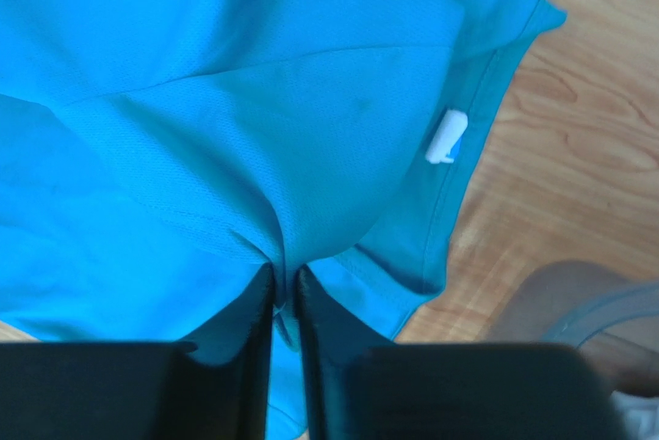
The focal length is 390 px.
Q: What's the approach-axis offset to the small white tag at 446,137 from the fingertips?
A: Approx. 6.8 cm
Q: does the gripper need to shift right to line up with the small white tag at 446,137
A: Yes
